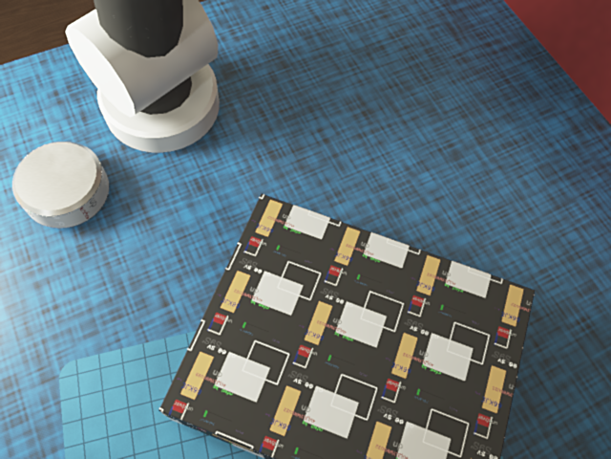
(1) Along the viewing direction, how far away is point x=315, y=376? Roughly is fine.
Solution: It's 0.45 m away.
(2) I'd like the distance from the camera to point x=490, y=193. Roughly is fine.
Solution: About 0.60 m from the camera.
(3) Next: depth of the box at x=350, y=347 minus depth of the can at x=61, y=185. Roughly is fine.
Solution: -0.08 m, approximately.
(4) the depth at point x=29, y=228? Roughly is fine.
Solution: 0.56 m.
